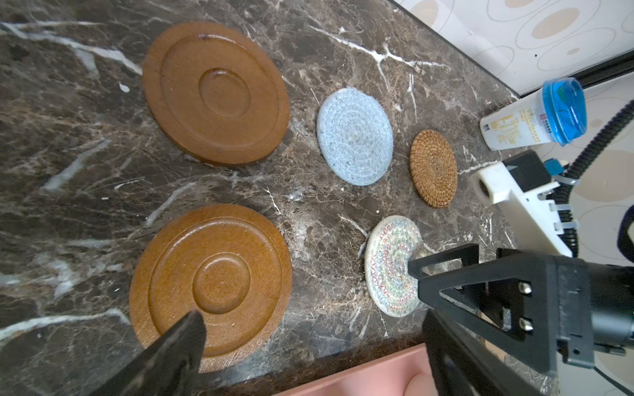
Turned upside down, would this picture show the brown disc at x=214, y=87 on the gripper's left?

No.

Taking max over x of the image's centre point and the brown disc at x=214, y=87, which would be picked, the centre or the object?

The centre.

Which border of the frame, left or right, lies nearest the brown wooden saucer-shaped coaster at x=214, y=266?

Left.

